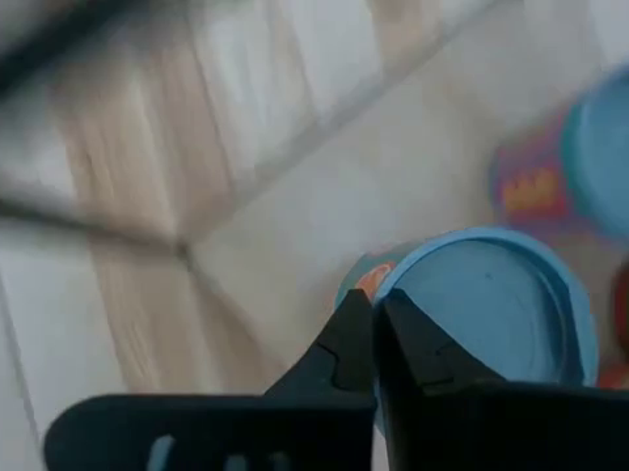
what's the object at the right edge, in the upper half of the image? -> a small tub with a blue lid
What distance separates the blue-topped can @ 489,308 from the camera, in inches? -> Along the camera's viewing axis, the blue-topped can @ 489,308 is 4.4 inches out.
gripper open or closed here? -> closed, or nearly so
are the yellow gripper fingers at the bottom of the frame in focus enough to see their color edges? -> The gripper fingers are black, not yellow.
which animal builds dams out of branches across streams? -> a beaver
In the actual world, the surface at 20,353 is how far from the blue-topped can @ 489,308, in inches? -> The distance separating the surface at 20,353 and the blue-topped can @ 489,308 is roughly 8.7 inches.
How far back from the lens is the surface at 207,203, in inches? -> Along the camera's viewing axis, the surface at 207,203 is 9.0 inches out.
